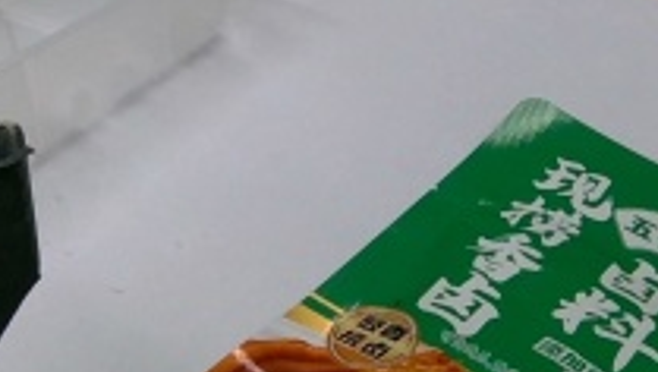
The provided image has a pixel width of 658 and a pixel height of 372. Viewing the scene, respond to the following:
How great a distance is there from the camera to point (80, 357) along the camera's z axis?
0.668 feet

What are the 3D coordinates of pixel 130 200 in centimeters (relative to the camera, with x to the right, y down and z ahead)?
(-7.5, 0.5, 25.5)

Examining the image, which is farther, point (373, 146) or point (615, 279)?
point (373, 146)

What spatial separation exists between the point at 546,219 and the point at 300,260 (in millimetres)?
87

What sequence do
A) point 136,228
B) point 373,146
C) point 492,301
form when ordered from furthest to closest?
1. point 373,146
2. point 136,228
3. point 492,301

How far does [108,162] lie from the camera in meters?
0.271

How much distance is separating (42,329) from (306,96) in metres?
0.154

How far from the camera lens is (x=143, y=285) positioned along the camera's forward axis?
0.738 feet

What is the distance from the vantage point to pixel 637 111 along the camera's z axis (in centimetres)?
31.6

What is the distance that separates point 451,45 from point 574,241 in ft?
0.488

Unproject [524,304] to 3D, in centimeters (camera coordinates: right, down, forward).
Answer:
(5.8, 3.5, 21.2)

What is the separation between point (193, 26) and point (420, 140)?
0.405 ft

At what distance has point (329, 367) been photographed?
19.4cm

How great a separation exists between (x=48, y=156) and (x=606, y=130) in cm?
23.6

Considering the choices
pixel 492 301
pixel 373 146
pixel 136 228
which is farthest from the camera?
pixel 373 146

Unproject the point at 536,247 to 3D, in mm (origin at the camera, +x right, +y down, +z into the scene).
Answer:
(68, 20, 232)

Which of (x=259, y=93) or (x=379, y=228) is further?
(x=259, y=93)

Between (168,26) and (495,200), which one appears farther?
(168,26)

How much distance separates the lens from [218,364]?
0.192m

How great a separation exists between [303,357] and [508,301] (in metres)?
0.065

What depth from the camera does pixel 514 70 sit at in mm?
338

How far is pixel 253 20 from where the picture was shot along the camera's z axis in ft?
1.198

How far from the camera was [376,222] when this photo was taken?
0.254 meters
